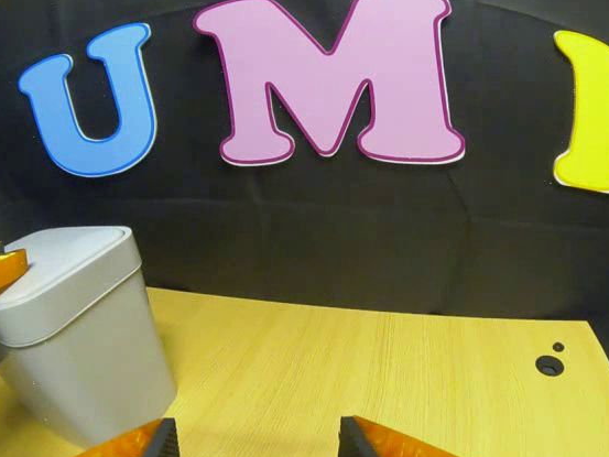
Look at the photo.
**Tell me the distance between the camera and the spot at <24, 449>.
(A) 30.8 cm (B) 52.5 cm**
A

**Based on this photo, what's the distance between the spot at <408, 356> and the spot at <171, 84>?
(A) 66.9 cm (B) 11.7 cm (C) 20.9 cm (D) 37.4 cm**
A

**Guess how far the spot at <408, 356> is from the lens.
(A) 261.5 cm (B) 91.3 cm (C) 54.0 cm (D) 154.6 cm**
C

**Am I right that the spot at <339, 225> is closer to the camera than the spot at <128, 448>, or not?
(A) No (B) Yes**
A

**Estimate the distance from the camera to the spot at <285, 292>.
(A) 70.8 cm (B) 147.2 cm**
A

